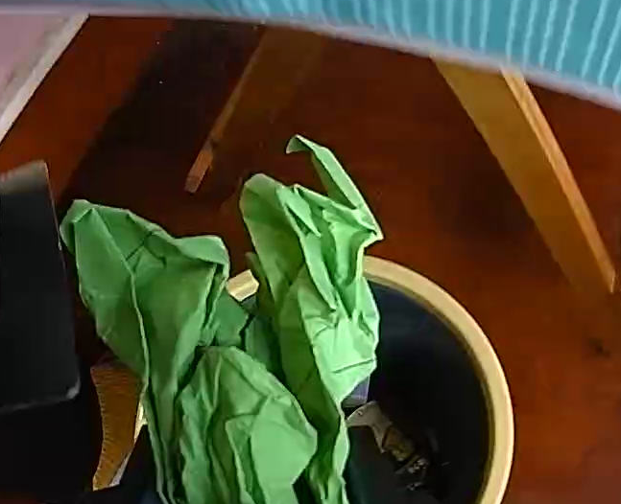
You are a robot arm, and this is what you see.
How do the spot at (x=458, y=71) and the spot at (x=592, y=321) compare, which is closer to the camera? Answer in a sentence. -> Of the spot at (x=592, y=321) and the spot at (x=458, y=71), the one nearer the lens is the spot at (x=458, y=71).
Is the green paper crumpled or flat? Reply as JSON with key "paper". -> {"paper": "crumpled"}
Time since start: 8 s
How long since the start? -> It has been 8 seconds since the start.
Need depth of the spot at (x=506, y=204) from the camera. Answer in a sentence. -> The camera is separated from the spot at (x=506, y=204) by 67.0 cm.
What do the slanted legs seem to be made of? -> The slanted legs seem to be made of wood.
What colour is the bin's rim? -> Pale yellow
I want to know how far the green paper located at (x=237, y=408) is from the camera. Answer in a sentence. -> Looking through the camera, the green paper located at (x=237, y=408) is about 9.1 cm away.
